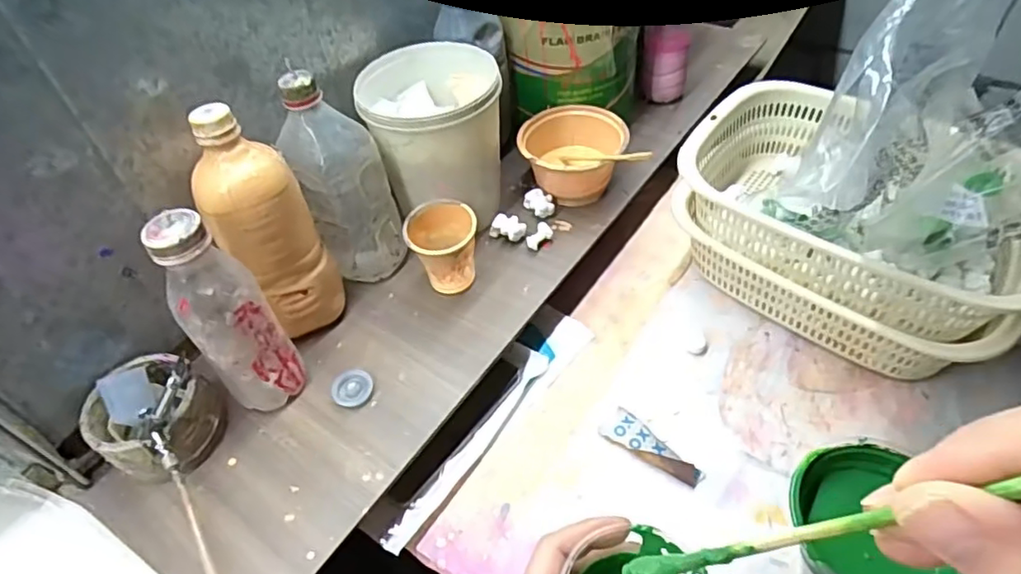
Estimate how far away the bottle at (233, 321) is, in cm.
47.9
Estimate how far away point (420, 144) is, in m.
0.57
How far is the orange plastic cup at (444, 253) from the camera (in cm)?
59.3
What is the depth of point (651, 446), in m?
0.53
